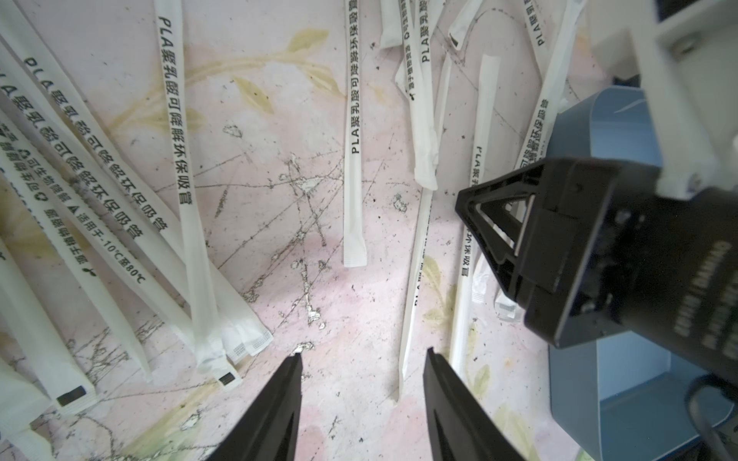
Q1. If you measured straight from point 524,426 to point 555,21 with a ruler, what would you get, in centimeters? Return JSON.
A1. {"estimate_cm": 32.4}

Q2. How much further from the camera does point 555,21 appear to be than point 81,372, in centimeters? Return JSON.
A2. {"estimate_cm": 9.4}

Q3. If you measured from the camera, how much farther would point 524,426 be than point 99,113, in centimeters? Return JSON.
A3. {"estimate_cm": 8.6}

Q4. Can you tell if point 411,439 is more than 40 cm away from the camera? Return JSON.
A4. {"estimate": false}

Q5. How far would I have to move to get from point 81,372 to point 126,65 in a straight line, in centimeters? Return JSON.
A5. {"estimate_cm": 14.8}

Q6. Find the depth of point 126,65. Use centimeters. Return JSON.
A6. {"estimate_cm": 13.4}

